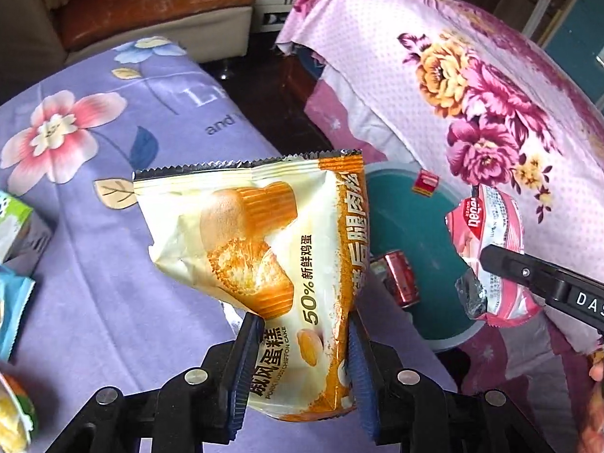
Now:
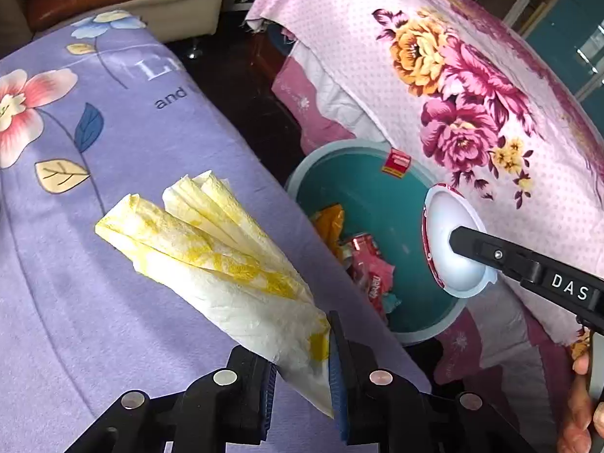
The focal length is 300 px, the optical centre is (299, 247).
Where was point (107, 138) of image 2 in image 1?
[163, 160]
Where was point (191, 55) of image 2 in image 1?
[223, 76]
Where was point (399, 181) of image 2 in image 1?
[428, 200]
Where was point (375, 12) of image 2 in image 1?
[400, 37]
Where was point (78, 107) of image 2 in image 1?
[131, 130]
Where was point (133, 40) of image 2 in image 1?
[177, 67]
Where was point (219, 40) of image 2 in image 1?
[249, 60]
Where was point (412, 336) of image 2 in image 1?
[440, 343]
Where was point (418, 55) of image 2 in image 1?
[442, 78]
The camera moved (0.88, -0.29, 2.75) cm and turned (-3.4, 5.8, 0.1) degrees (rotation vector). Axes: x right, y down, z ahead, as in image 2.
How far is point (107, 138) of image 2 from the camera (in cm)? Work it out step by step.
In image 1: (163, 160)
Lens distortion: too large to triangulate
Depth ≈ 18.6 cm
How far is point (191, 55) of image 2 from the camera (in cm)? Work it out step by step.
In image 1: (223, 76)
Lens distortion: too large to triangulate
Depth ≈ 93.1 cm
